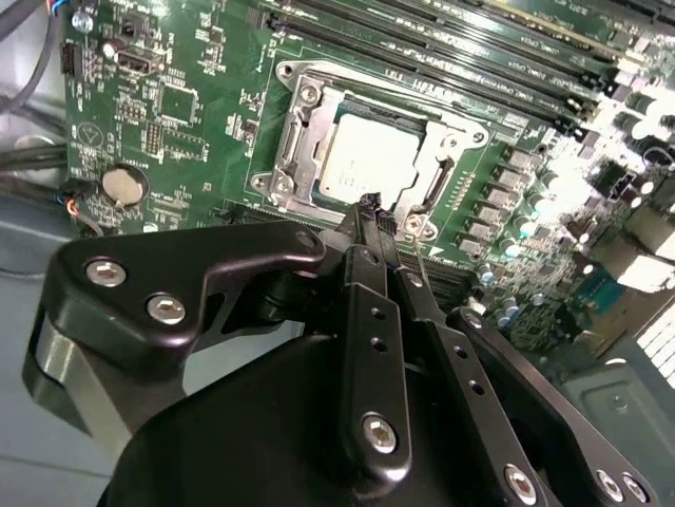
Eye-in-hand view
The green circuit board @ <200, 117> is at a depth of 197 mm.
Depth-wise, of the cpu cover @ <306, 137> and pixel <455, 364>, the nearer is pixel <455, 364>.
Pixel <509, 170> lies at roughly 201 mm from the camera.
Pixel <585, 463> sits 81 mm from the camera.
Pixel <520, 371> sits 105 mm from the camera.
Seen from the camera, pixel <80, 38> lies at a depth of 179 mm.
The z-distance from the camera to pixel <289, 80> is 185 mm.
The segment joining the green circuit board @ <200, 117> and the cpu cover @ <306, 137> has a length of 51 mm.
